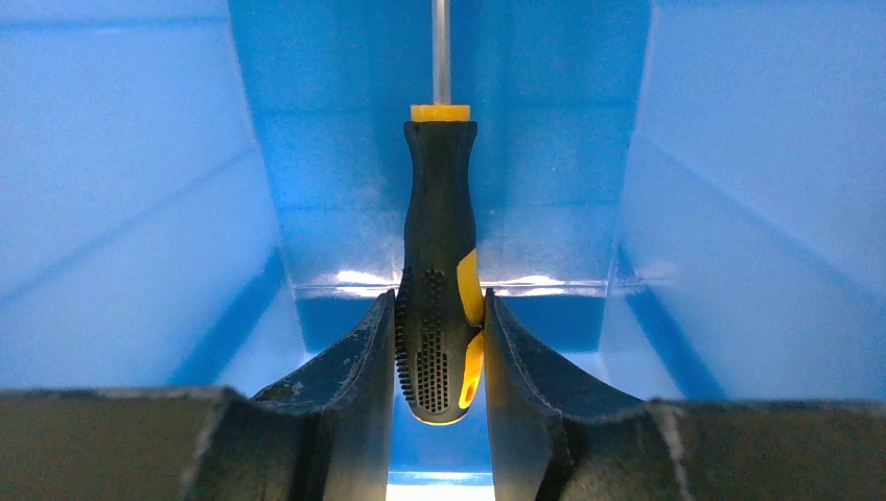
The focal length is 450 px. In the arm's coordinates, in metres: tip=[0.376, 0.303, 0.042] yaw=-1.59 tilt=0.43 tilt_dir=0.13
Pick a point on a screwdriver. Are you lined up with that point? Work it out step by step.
Screwdriver: pixel (438, 307)
Going straight down, the gripper lands at: (442, 301)
Gap right in the picture ≈ 0.000 m
Gap up in the picture ≈ 0.009 m
Picture right, in the arm's axes = (cos(yaw), sin(yaw)) = (cos(-1.59), sin(-1.59)) = (-0.019, -1.000)
Picture up, in the arm's axes = (-sin(yaw), cos(yaw)) = (1.000, -0.019)
Move = gap right · picture right + gap up · picture up = 0.000 · (-0.019, -1.000) + 0.009 · (1.000, -0.019) = (0.009, 0.000) m
Target = tip + move = (0.376, 0.303) + (0.009, 0.000) = (0.385, 0.303) m
Length of the move = √(0.009² + 0.000²) = 0.009 m
Lined up (within 0.02 m)? 0.009 < 0.02, so yes
